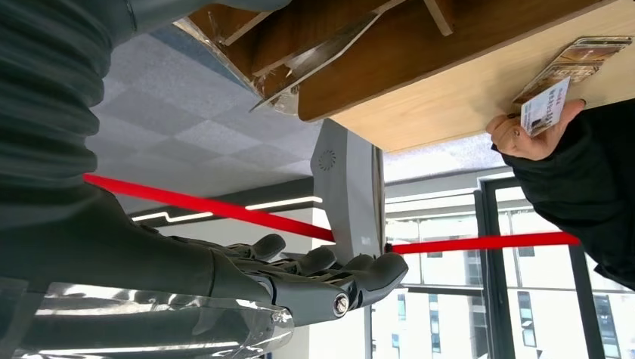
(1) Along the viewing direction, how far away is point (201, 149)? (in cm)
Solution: I'd say 285 centimetres.
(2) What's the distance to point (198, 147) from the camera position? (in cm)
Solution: I'd estimate 280 centimetres.
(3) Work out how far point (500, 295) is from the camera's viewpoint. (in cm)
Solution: About 307 centimetres from the camera.
